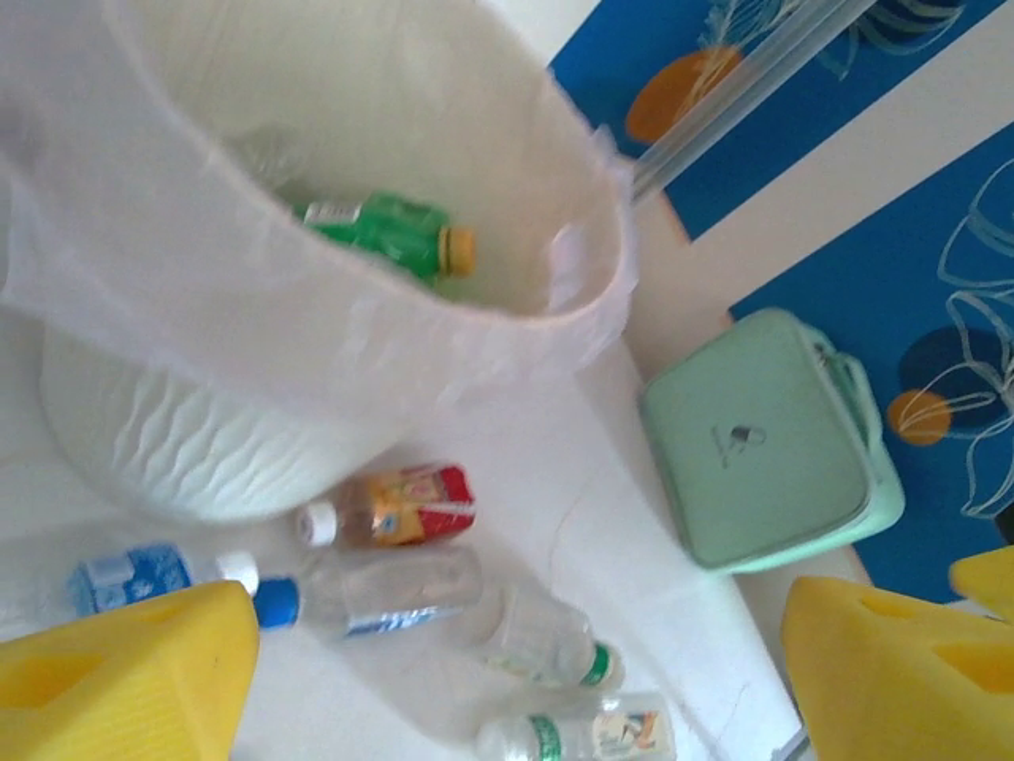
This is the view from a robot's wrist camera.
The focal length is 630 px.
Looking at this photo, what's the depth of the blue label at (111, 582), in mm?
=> It's roughly 318 millimetres from the lens.
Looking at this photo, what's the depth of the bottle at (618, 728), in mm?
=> It's roughly 472 millimetres from the lens.
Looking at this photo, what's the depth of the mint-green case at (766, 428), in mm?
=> It's roughly 677 millimetres from the lens.
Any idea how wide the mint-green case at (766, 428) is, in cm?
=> 24.7 centimetres or so.
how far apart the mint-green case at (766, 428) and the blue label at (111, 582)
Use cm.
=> I'd say 60.6 centimetres.
